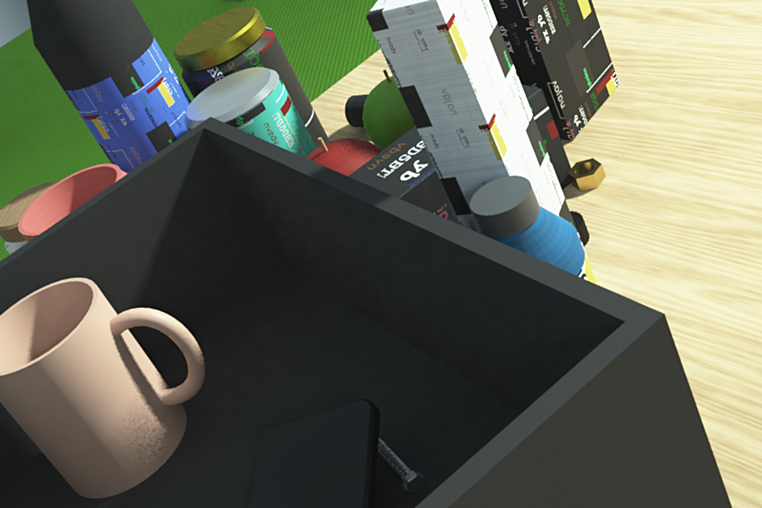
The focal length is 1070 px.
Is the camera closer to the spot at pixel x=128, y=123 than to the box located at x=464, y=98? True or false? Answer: false
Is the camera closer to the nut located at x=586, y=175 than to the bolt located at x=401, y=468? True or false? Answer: false
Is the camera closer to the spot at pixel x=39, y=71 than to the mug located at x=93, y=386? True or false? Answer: false
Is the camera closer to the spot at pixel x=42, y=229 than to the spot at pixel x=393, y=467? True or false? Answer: false
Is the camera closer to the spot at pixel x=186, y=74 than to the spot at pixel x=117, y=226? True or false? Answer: false
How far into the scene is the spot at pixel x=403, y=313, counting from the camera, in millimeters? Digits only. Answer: 589
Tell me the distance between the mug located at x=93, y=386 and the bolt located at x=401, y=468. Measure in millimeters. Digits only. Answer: 180
